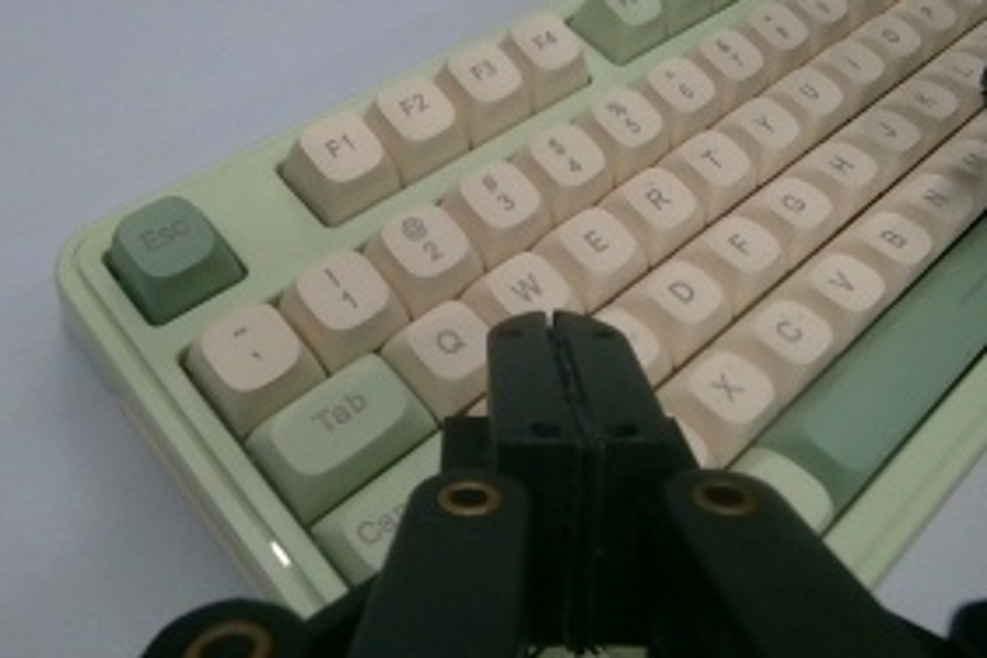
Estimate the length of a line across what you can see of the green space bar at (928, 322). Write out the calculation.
True span ≈ 1.7 cm
Edges: (903, 298), (968, 362)
Span in the image = sqrt((968 - 903)^2 + (362 - 298)^2) = 91 px
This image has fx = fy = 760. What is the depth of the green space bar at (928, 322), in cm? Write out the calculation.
Depth = focal length * true span / span in the image = 760 * 1.7 / 91 = 14.2 cm
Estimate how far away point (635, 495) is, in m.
0.075
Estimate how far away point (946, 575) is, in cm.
14.9
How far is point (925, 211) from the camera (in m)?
0.164
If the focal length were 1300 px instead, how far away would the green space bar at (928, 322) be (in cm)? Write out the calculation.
Depth = focal length * true span / span in the image = 1300 * 1.7 / 91 = 24.3 cm
